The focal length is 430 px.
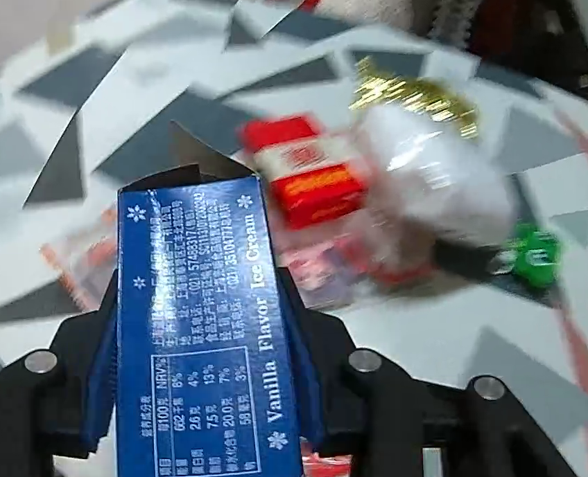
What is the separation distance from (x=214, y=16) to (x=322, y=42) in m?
0.164

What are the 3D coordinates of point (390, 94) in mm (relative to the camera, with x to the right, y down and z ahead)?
(90, -124, 358)

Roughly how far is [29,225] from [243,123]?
0.203 m

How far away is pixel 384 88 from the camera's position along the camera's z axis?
1.184ft

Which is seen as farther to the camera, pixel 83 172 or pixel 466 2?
pixel 466 2

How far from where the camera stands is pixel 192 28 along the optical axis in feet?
1.627

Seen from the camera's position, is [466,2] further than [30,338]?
Yes

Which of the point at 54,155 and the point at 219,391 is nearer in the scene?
the point at 219,391

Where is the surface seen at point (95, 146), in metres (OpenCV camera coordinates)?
(-0.173, -0.079, 0.337)

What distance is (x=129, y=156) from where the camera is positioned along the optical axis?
1.090 feet

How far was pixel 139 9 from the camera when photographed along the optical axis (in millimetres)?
528

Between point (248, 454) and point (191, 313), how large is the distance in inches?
1.38

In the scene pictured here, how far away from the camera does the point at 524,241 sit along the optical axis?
0.279 m

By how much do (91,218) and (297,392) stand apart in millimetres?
254

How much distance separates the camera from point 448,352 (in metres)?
0.243

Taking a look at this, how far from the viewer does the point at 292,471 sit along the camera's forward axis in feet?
0.260

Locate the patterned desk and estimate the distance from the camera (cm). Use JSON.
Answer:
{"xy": [514, 356], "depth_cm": 24.1}

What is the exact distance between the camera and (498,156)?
1.200 ft
